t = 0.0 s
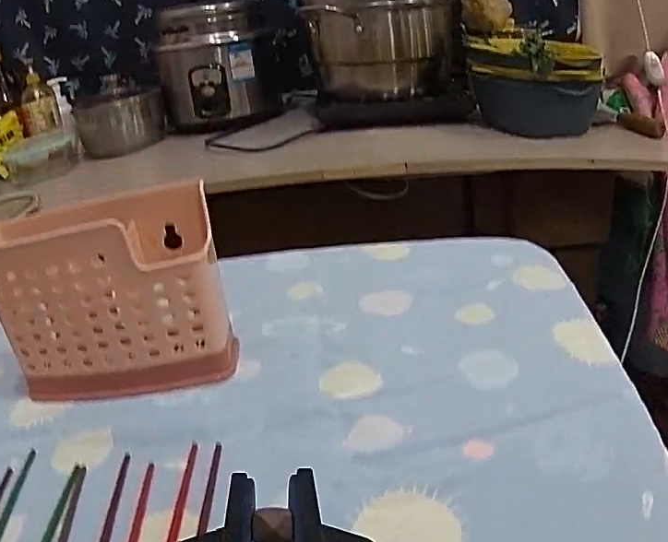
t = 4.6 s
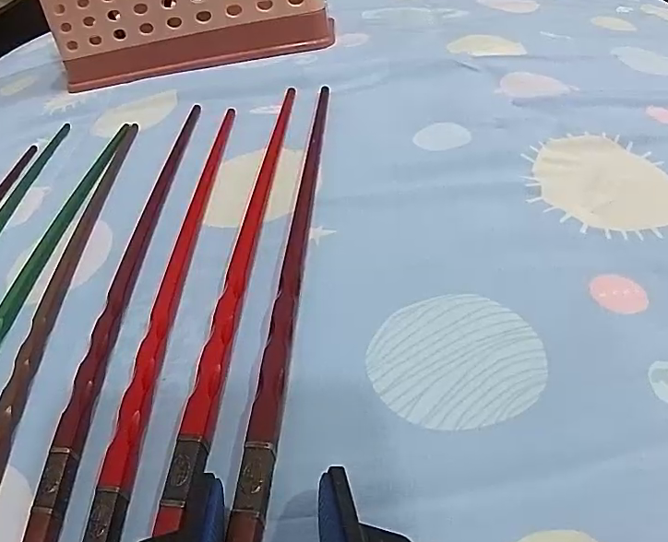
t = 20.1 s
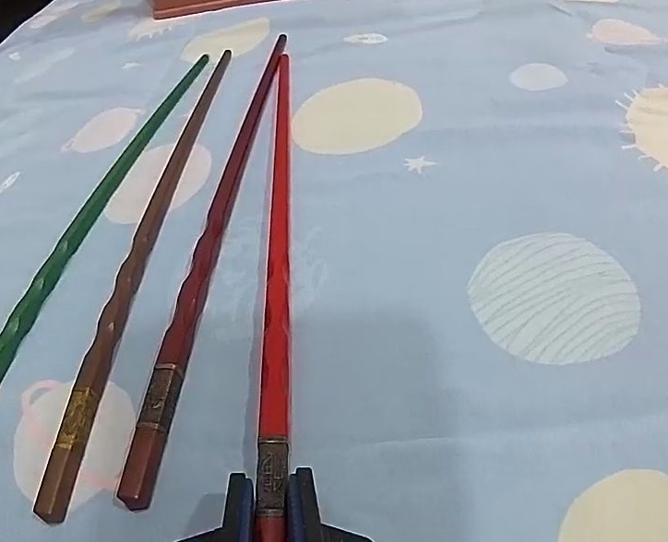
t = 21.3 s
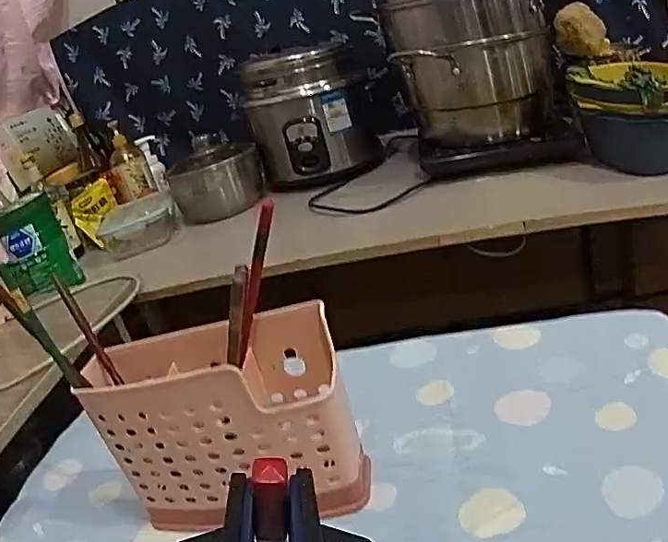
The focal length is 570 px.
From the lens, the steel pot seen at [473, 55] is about 83 centimetres away.
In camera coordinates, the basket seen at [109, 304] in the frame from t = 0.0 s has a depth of 40 centimetres.
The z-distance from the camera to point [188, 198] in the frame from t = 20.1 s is 21 centimetres.
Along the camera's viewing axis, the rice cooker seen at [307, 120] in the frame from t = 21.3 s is 101 centimetres out.
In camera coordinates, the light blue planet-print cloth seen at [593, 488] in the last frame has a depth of 35 centimetres.
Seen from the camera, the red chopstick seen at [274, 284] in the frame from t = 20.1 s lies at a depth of 17 centimetres.
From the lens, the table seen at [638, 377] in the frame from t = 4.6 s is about 14 centimetres away.
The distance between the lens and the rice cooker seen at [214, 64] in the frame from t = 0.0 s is 102 centimetres.
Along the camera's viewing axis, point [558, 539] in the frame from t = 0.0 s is 27 centimetres out.
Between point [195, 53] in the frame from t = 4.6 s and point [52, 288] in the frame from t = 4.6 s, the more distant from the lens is point [195, 53] in the frame from t = 4.6 s.
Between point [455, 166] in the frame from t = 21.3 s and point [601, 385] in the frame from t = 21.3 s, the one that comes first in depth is point [601, 385] in the frame from t = 21.3 s.
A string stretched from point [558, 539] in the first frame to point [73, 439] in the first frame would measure 34 centimetres.
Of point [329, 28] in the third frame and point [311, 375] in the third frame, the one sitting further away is point [329, 28] in the third frame.
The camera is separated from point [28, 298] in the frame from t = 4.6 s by 19 centimetres.
